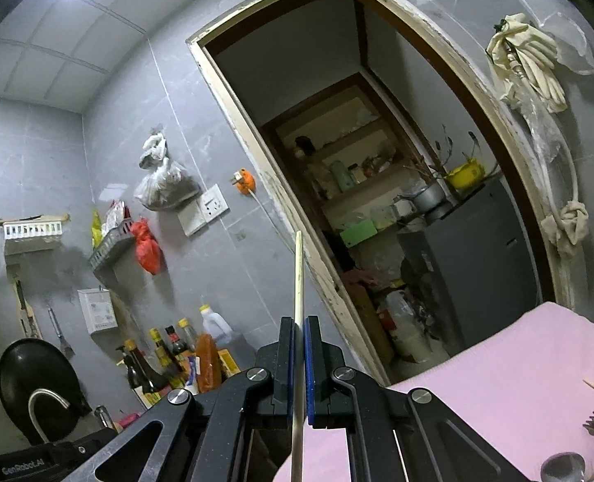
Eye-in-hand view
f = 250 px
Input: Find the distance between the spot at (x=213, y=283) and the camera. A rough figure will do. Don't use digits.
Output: Seven hundred twenty-one millimetres
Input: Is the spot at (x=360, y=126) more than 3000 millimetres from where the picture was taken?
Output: No
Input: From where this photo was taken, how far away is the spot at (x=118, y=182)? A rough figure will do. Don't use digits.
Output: Eight hundred eighteen millimetres
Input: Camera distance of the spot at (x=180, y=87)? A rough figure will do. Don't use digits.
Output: Seven hundred thirty-two millimetres
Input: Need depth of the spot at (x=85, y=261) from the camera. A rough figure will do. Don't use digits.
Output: Seven hundred thirty-one millimetres
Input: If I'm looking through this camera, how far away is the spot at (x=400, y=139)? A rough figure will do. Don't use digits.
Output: One thousand six hundred eighty-four millimetres
